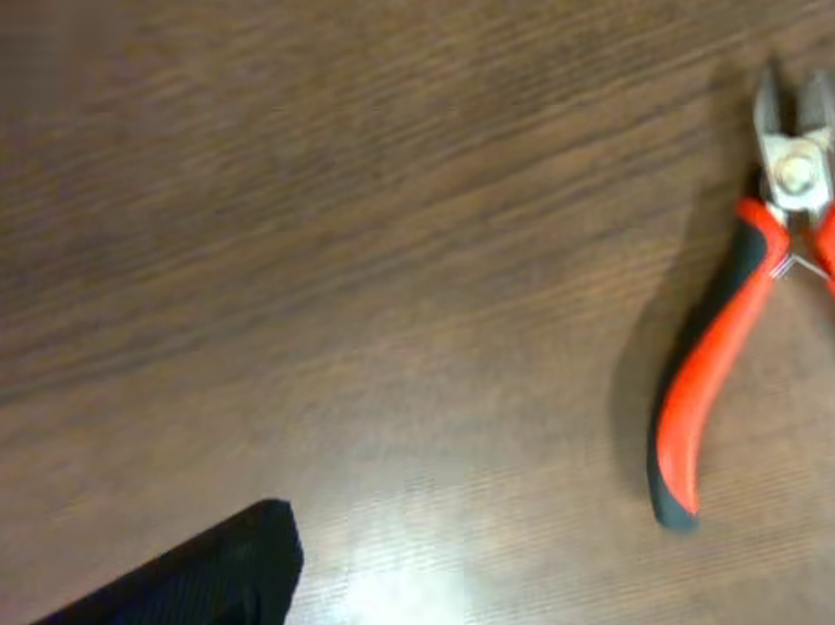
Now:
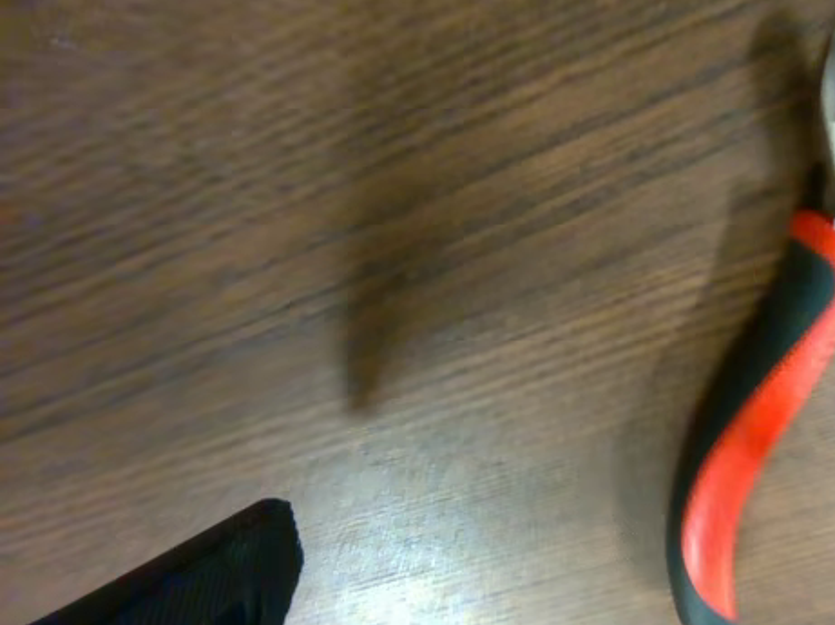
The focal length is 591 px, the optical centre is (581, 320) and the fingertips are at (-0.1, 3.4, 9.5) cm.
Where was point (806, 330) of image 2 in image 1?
[746, 283]
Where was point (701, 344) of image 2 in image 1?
[674, 299]
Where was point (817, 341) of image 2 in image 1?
[754, 292]
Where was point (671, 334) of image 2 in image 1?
[653, 290]
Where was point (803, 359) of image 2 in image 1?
[745, 306]
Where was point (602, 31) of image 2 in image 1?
[605, 71]
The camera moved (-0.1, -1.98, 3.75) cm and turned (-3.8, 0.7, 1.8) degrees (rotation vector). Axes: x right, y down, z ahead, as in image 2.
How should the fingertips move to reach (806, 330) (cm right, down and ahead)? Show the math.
Same point in image 1: (746, 283)
Lens distortion: small
With the camera's turn undone = (746, 283) rotated by (3.8, -0.7, -1.8) degrees = (737, 239)
Shift in y = 239 - 330 = -91 px
Pixels from centre = 239 - 320 = -81 px
Depth = (focal length * move down - pixels from centre * move ahead) / shift = (591 * (-1.98) - (-81) * 3.75) / (-91) = (-1170.18 - (-303.75)) / (-91) = -866.43 / (-91) = 9.5 cm
Right of the camera = (x - centre x) * depth / focal length = (806 - 581) * 9.5 / 591 = 3.6 cm
Down from the camera = (y - centre y) * depth / focal length = (330 - 320) * 9.5 / 591 = 0.2 cm
Offset = (right, down, depth) - fingertips = (3.6, 0.2, 9.5) - (-0.1, 3.4, 9.5) = (3.7, -3.2, 0.0) cm
Would closing now pinch that exact spot? no
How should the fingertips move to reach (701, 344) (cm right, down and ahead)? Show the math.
Same point in image 1: (674, 299)
Lens distortion: small
With the camera's turn undone = (674, 299) rotated by (3.8, -0.7, -1.8) degrees = (666, 257)
Shift in y = 257 - 344 = -87 px
Pixels from centre = 257 - 320 = -63 px
Depth = (focal length * move down - pixels from centre * move ahead) / shift = (591 * (-1.98) - (-63) * 3.75) / (-87) = (-1170.18 - (-236.25)) / (-87) = -933.93 / (-87) = 10.7 cm
Right of the camera = (x - centre x) * depth / focal length = (701 - 581) * 10.7 / 591 = 2.2 cm
Down from the camera = (y - centre y) * depth / focal length = (344 - 320) * 10.7 / 591 = 0.4 cm
Offset = (right, down, depth) - fingertips = (2.2, 0.4, 10.7) - (-0.1, 3.4, 9.5) = (2.3, -3.0, 1.2) cm
Would closing now pinch that exact spot? no
